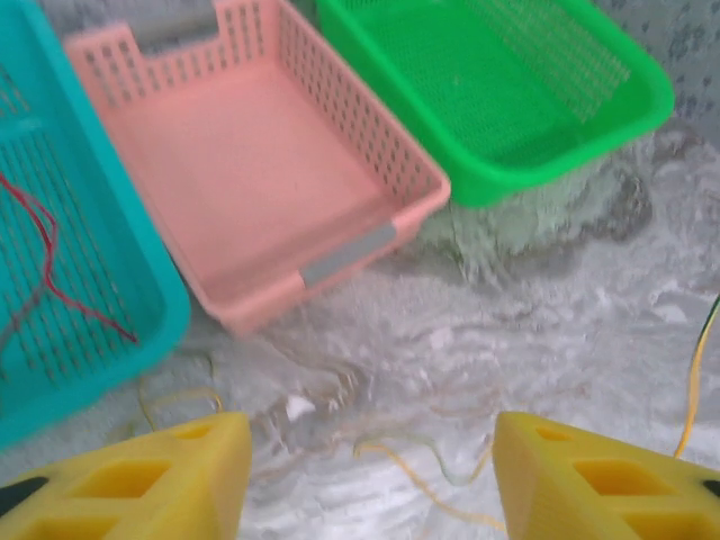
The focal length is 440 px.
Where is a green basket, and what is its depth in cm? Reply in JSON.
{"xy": [515, 90], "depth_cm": 53.1}
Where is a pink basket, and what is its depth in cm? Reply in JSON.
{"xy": [278, 179], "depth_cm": 43.0}
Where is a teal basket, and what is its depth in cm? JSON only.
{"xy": [61, 359], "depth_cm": 33.0}
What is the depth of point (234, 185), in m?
0.420
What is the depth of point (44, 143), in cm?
41.2
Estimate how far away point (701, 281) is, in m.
0.444
